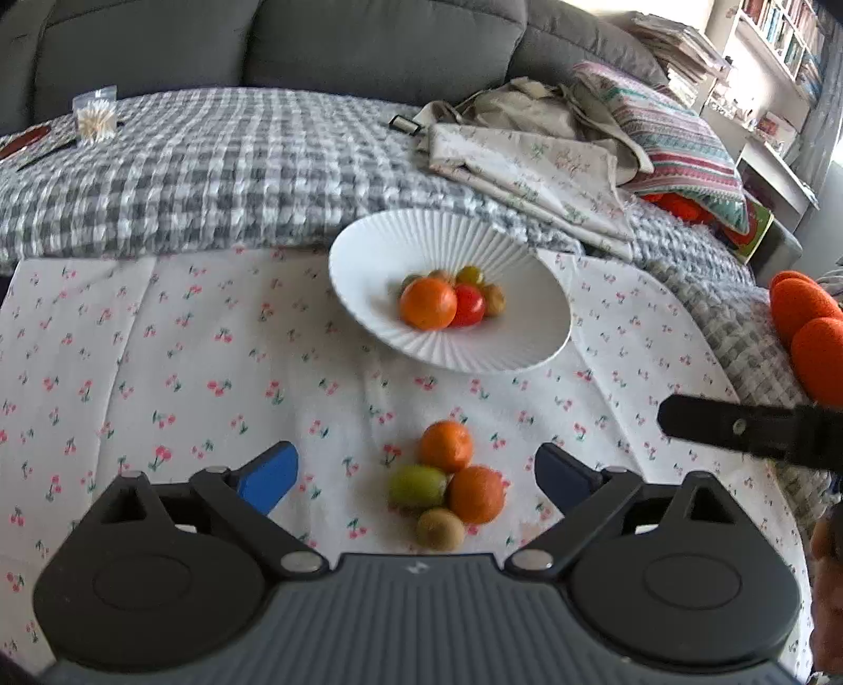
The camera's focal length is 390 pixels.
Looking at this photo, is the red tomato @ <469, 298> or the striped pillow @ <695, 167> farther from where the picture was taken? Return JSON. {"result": "striped pillow"}
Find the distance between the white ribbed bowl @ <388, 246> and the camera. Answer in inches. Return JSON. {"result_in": 14.3}
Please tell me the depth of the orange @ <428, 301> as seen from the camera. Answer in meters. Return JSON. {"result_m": 0.289}
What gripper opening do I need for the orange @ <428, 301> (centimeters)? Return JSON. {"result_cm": 4.3}
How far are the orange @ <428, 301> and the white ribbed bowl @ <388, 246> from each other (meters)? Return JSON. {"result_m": 0.103}
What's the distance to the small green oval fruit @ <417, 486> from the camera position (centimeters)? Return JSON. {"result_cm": 22.0}
